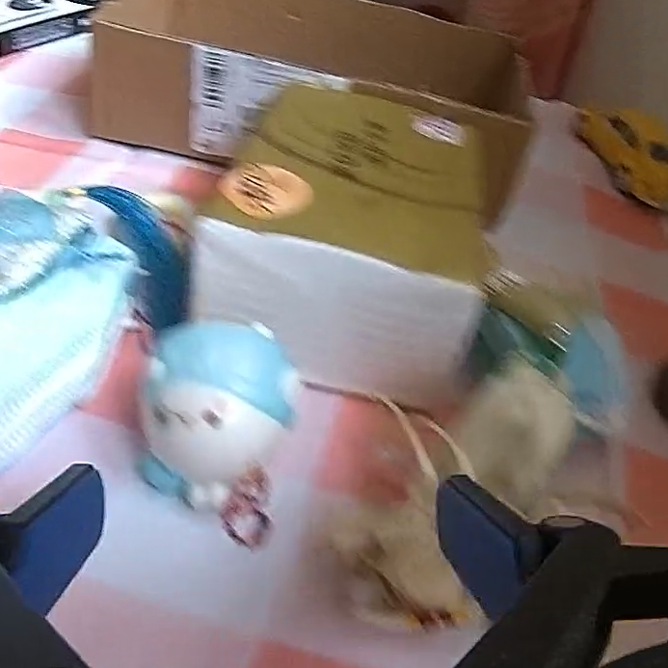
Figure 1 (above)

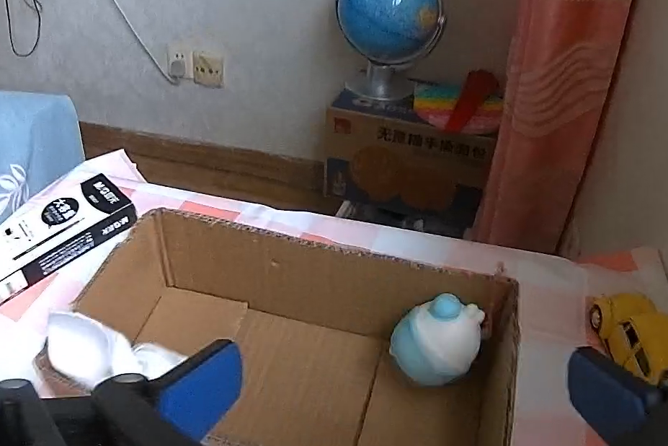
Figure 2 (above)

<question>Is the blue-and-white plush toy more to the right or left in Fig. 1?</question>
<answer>left</answer>
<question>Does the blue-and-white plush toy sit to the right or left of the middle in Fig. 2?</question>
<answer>right</answer>
